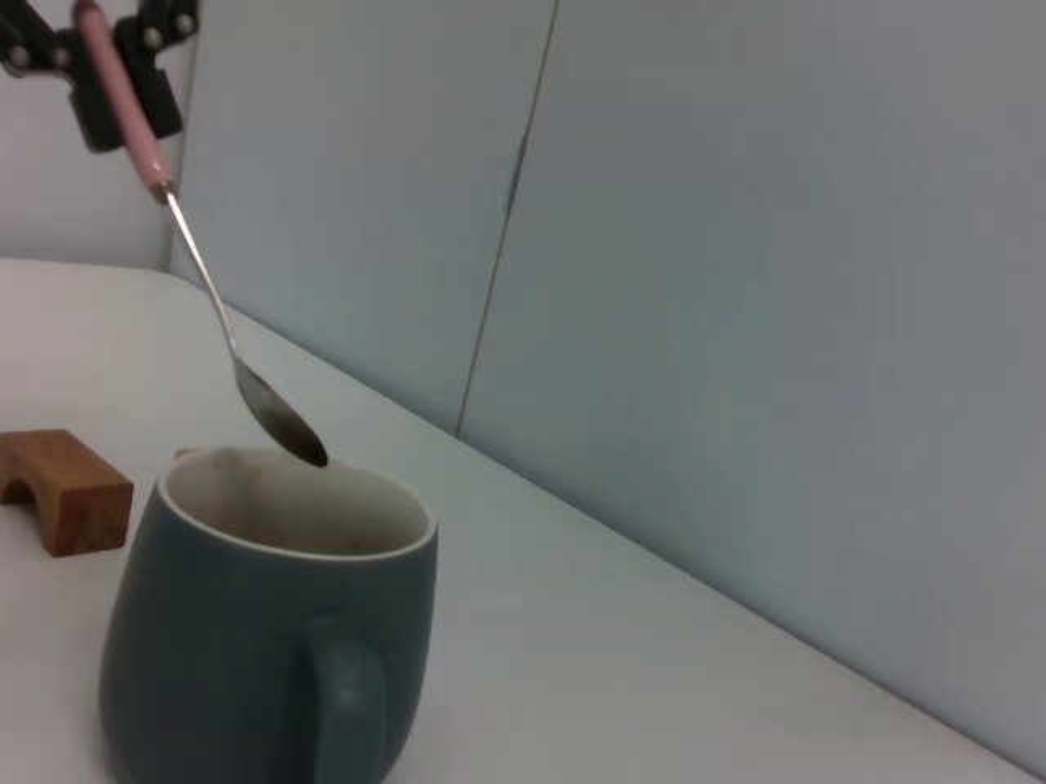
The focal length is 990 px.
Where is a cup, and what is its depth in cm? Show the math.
Location: (267, 645)
Edge pixels: (114, 609), (427, 638)
Size in the image = √((427 − 114)² + (638 − 609)²) = 314 px
Physical size ≈ 8.7 cm
Depth = focal length × physical size ÷ size in the image = 990 × 8.7 ÷ 314 = 27.4 cm
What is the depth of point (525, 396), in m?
0.633
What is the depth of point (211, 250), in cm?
88.0
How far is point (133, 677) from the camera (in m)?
0.267
